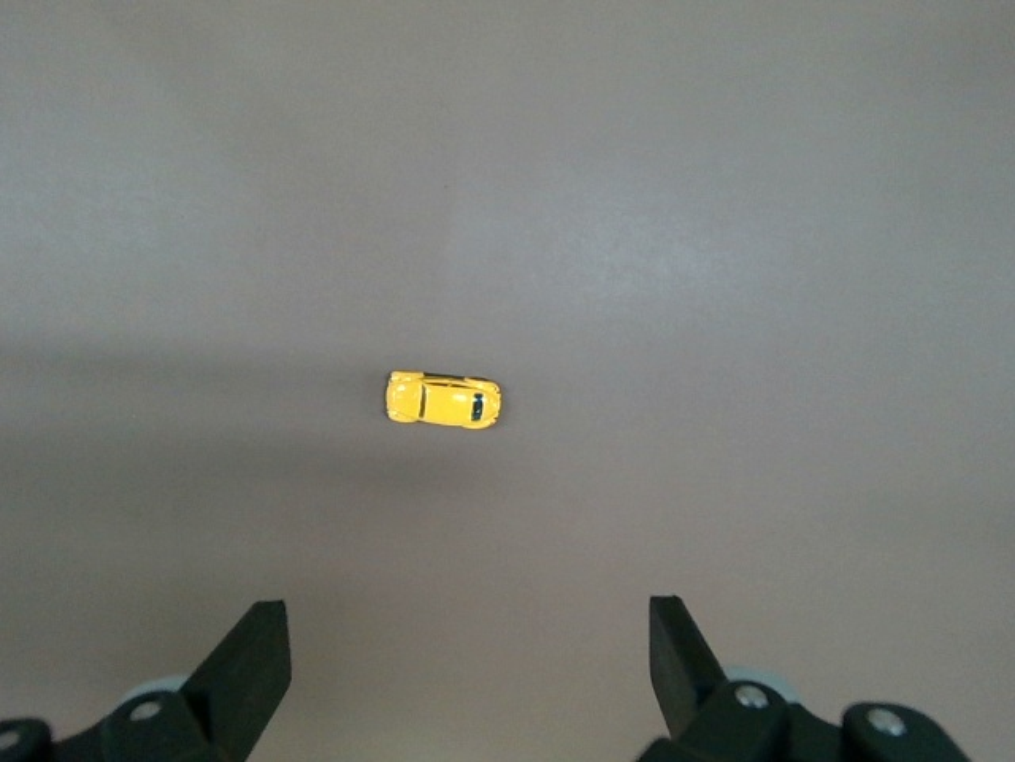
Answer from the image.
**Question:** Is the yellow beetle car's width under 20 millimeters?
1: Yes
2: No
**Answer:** 2: No

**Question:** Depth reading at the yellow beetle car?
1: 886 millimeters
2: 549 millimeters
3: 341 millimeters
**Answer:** 2: 549 millimeters

